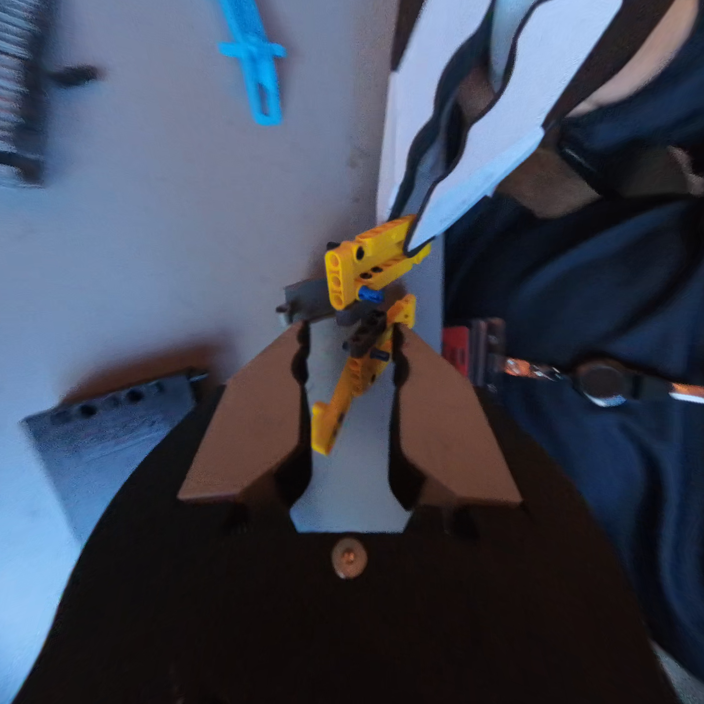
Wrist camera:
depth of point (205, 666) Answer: The estimated depth of point (205, 666) from the camera is 0.039 metres.
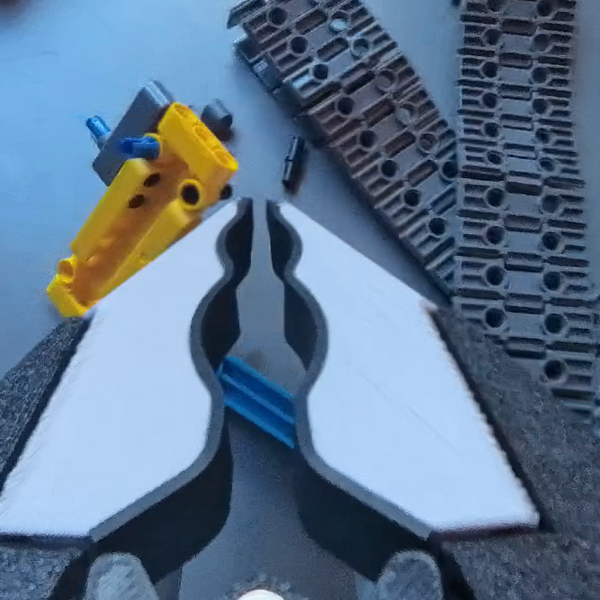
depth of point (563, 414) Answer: The estimated depth of point (563, 414) from the camera is 0.083 metres.
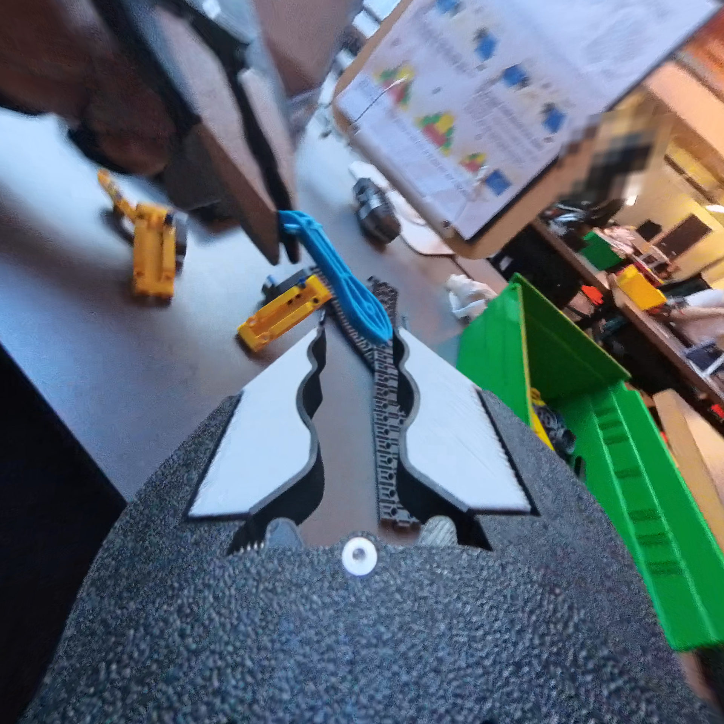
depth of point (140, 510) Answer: The estimated depth of point (140, 510) from the camera is 0.062 metres.
